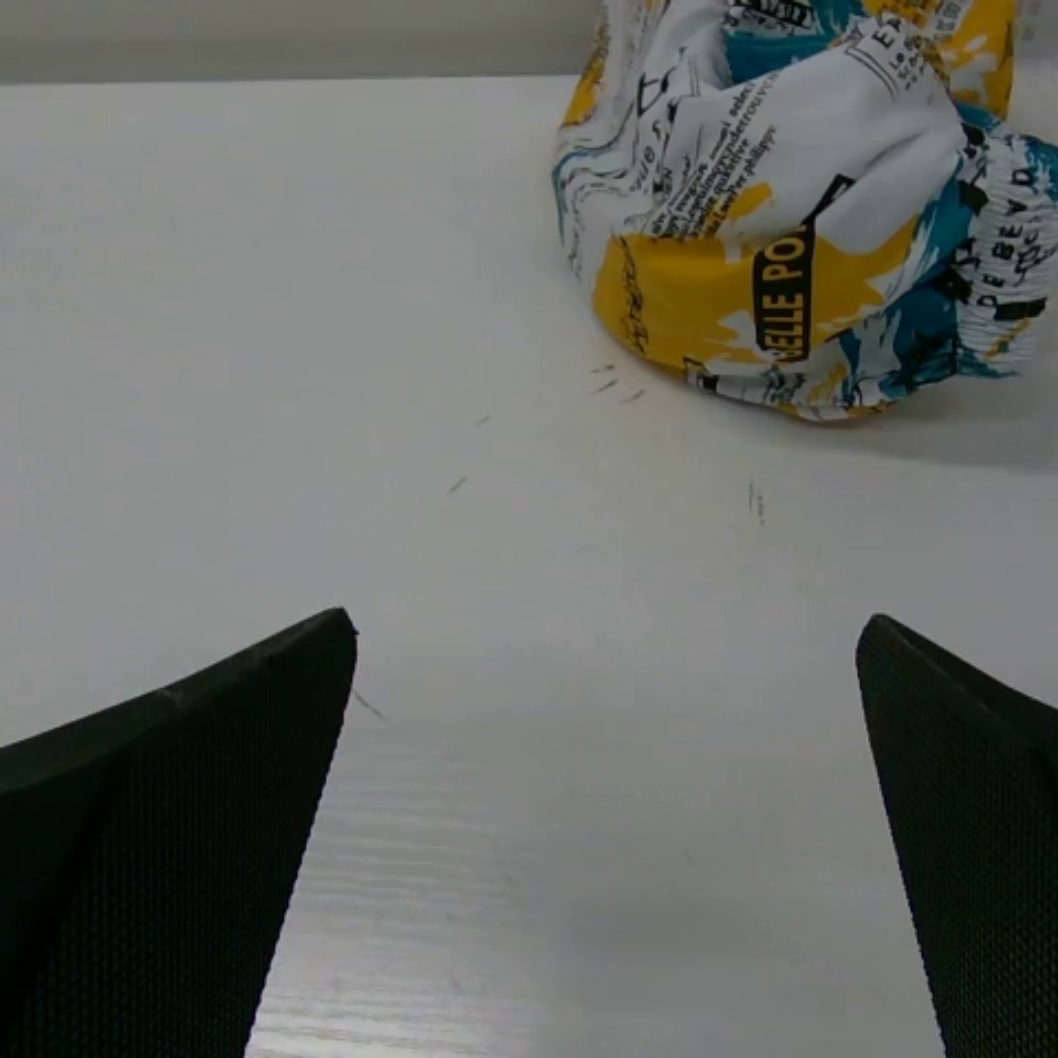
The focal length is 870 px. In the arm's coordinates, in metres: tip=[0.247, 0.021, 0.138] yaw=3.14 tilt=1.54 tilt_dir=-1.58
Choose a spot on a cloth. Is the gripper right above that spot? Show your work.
Cloth: pixel (821, 236)
Spot straight below the gripper: (639, 870)
Offset right in the image ≈ 0.063 m
Offset up in the image ≈ 0.159 m
Image right, in the arm's axes = (cos(yaw), sin(yaw)) = (cos(3.14), sin(3.14)) = (-1.000, 0.002)
Image up, in the arm's axes = (-sin(yaw), cos(yaw)) = (-0.002, -1.000)
Move = offset right * image right + offset up * image up = 0.063 * (-1.000, 0.002) + 0.159 * (-0.002, -1.000) = (-0.063, -0.159) m
Target = tip + move = (0.247, 0.021) + (-0.063, -0.159) = (0.184, -0.138) m
Length of the move = sqrt((-0.063)^2 + (-0.159)^2) = 0.171 m
Lined up (within 0.02 m)? 0.171 >= 0.02, so no
